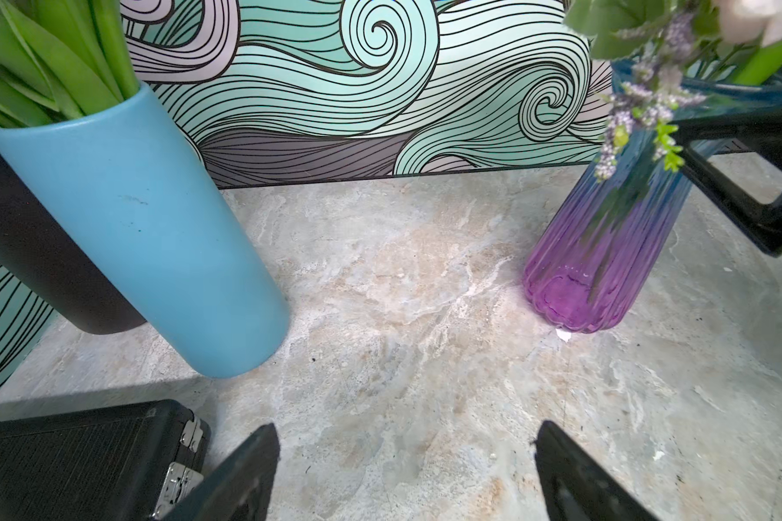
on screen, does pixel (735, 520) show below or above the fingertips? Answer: Below.
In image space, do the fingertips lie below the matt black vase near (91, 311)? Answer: Yes.
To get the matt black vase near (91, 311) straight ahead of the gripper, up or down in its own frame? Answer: Down.
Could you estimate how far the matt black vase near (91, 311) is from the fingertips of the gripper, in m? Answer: About 0.370 metres.
